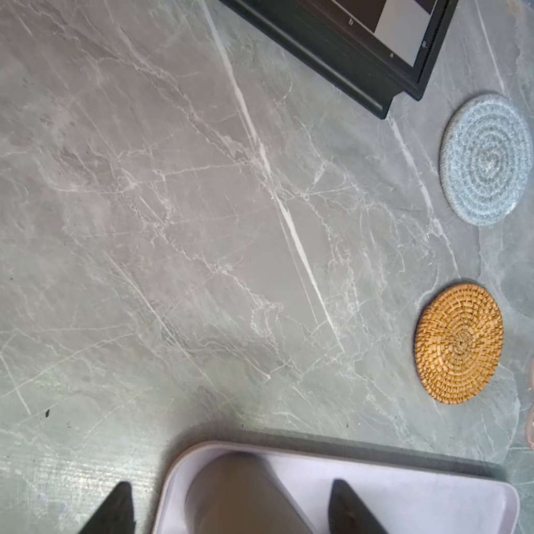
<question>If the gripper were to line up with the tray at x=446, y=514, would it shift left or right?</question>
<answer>right</answer>
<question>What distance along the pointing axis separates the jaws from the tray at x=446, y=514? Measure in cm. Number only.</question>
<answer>15.9</answer>
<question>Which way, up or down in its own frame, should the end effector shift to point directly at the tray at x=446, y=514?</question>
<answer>down</answer>
